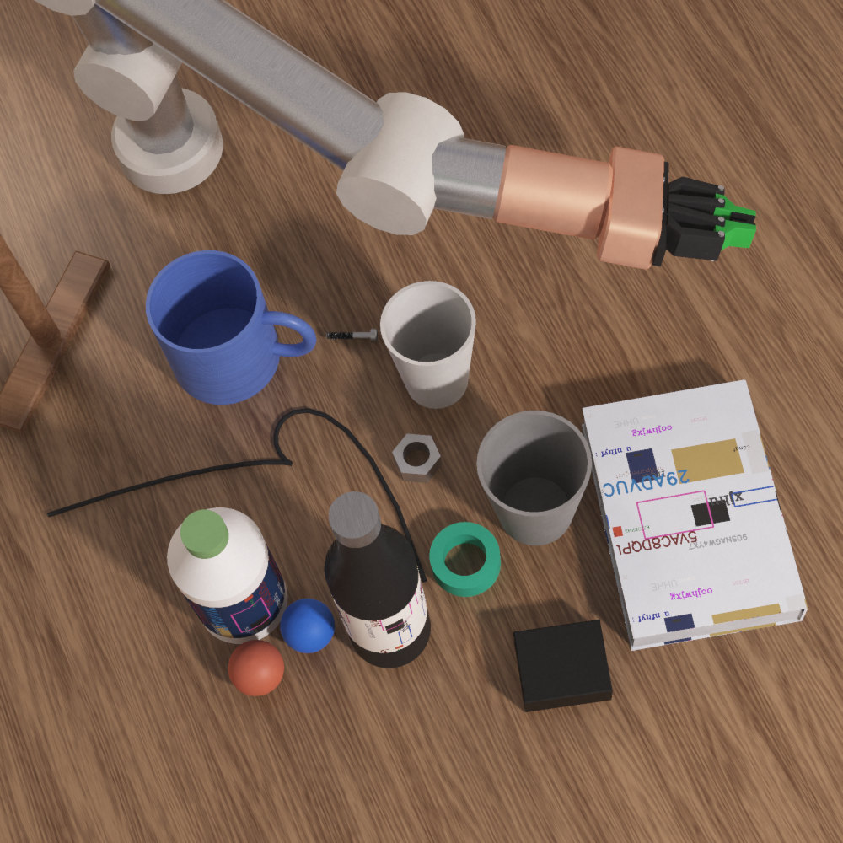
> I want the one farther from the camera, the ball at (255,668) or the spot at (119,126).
I think the spot at (119,126).
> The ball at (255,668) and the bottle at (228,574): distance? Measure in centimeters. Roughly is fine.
My estimate is 9 cm.
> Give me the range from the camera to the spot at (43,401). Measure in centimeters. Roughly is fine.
Around 126 cm.
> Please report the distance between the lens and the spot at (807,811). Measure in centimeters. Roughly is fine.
It's about 108 cm away.
